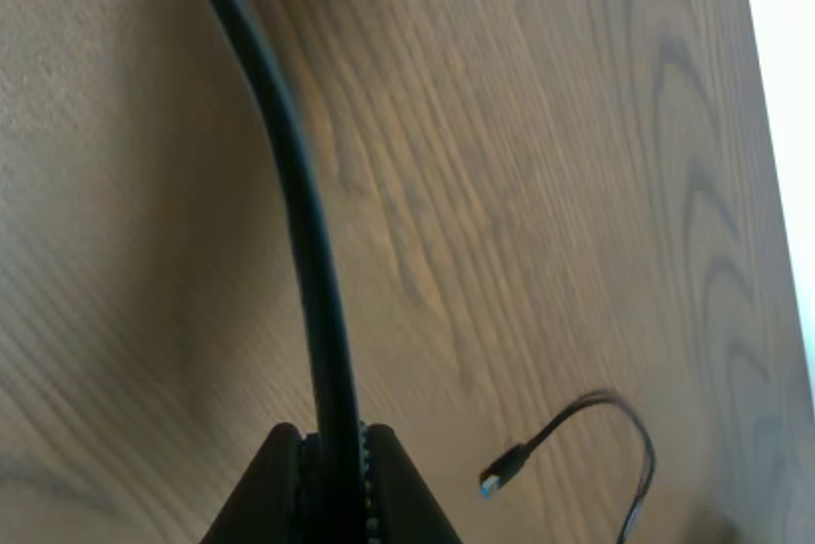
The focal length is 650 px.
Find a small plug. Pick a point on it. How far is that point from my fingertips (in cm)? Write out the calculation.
Where the fingertips would meet: pixel (326, 461), depth ≈ 9.5 cm
Small plug: pixel (495, 477), depth ≈ 45.1 cm
Ahead = object depth − fingertip depth = 45.1 − 9.5 = 35.6 cm
Right of the fingertips ≈ 11.4 cm
Down from the fingertips ≈ 13.7 cm
Straight-line distance = √(ahead² + right² + down²) = √(35.6² + 11.4² + 13.7²) = 39.8 cm
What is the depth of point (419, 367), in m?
0.388
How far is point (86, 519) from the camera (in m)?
0.300
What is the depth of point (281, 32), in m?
0.293
